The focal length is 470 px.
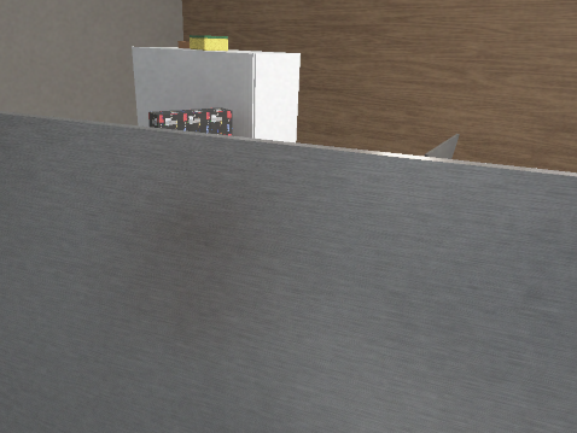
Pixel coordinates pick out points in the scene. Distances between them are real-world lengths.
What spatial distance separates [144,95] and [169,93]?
4.18 inches

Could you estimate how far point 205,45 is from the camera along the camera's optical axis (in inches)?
47.84

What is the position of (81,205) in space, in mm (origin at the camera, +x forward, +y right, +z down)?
(808, -363, -19)

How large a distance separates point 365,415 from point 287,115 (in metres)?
0.807

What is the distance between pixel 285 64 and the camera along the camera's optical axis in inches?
47.84

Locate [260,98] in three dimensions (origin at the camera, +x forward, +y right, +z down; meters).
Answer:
(1.157, -0.071, -0.290)

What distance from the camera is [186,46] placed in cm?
134.4

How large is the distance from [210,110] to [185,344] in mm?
555

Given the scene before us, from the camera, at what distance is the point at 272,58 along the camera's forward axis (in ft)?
3.814

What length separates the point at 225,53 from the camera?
1.151 meters

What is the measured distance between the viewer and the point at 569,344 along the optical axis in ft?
1.990

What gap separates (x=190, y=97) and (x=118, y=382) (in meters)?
0.738

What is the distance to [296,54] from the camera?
1.247 meters

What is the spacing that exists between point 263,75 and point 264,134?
5.70 inches

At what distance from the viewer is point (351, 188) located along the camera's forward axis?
2.088 ft

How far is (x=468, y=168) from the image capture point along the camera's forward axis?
1.901 ft

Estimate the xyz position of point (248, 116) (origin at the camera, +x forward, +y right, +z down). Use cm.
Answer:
(116.4, -10.1, -24.8)

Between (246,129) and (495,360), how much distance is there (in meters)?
0.780
